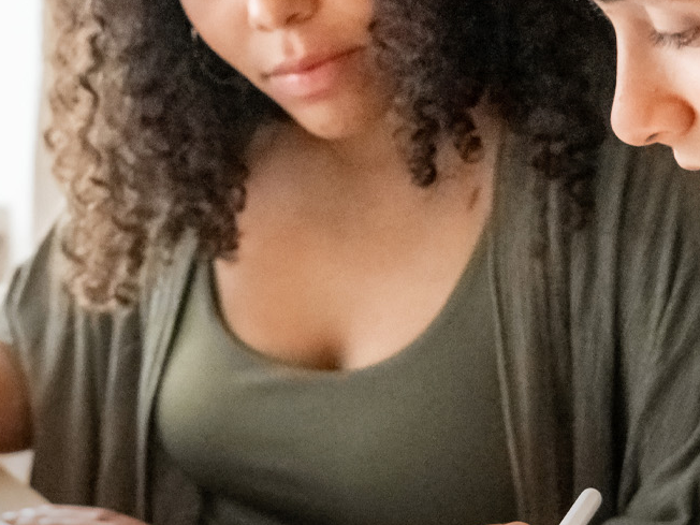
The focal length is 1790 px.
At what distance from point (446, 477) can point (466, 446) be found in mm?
23

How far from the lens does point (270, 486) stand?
117 centimetres

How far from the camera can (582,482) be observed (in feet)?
3.71

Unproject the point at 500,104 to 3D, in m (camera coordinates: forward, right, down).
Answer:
(1.19, 0.10, -0.10)

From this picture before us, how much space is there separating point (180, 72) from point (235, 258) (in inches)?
5.7

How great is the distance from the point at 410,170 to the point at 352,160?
0.07 metres

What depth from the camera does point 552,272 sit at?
3.69 feet

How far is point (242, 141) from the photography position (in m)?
1.29

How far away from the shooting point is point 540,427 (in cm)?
112

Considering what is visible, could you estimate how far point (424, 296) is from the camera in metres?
1.15

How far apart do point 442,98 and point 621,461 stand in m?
0.26

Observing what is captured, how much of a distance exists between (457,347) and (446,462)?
0.23ft

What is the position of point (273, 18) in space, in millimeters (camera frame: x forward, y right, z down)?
(1117, -48, -153)

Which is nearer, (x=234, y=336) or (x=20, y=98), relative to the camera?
(x=234, y=336)

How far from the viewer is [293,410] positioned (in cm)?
114

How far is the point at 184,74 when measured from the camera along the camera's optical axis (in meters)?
1.28

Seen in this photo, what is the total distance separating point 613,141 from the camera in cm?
115

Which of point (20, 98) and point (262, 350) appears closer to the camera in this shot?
point (262, 350)

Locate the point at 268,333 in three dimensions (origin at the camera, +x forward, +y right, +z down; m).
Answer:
(1.19, -0.05, 0.05)

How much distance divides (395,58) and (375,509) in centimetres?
29
